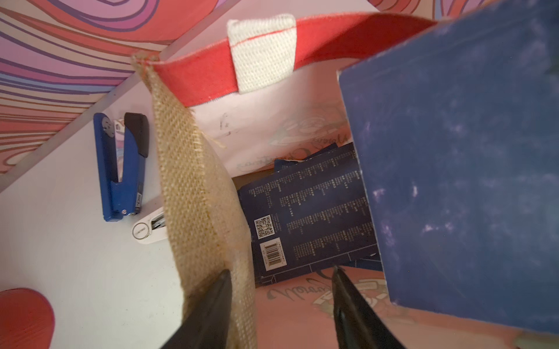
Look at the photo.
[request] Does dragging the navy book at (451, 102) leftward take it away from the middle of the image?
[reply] No
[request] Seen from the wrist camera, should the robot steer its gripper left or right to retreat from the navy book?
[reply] Left
